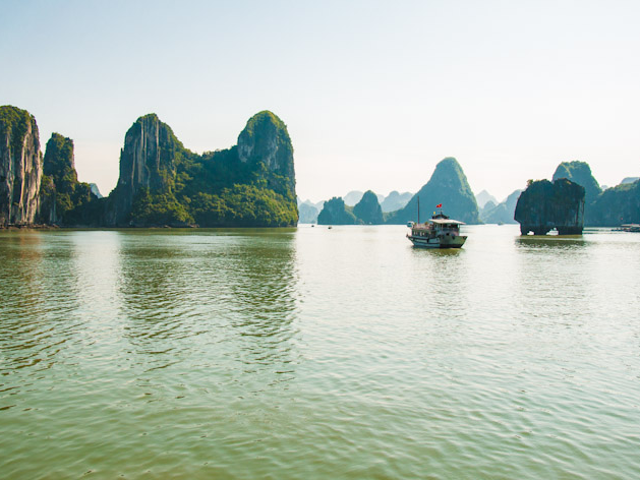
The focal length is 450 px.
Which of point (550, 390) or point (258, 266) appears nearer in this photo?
point (550, 390)

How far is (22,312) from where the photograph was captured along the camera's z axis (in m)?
23.5

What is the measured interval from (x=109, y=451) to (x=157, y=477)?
1.66m

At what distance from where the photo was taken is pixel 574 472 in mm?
8605

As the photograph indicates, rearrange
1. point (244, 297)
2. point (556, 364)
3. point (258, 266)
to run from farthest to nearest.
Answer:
point (258, 266), point (244, 297), point (556, 364)

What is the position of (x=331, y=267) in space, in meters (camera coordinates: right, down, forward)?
(1.18, 2.96, 47.55)

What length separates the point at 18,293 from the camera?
29448 millimetres

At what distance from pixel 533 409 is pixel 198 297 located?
21370mm

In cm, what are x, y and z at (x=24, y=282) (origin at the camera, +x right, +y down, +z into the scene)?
(-2227, 320, 3445)

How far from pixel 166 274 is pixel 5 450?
31.8m

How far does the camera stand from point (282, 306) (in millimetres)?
25803

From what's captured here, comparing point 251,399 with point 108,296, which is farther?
point 108,296

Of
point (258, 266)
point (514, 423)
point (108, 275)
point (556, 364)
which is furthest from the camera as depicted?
point (258, 266)

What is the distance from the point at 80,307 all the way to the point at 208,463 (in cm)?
1954

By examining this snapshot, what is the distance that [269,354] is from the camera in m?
16.5

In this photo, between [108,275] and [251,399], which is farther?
[108,275]

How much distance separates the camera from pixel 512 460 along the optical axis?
902 cm

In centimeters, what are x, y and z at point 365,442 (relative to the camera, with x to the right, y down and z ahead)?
(98, 437, 973)

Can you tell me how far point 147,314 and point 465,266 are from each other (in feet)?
119

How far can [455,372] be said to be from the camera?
1449cm

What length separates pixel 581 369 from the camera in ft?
49.0

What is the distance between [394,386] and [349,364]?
2.36m

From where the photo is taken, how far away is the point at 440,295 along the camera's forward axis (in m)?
30.4
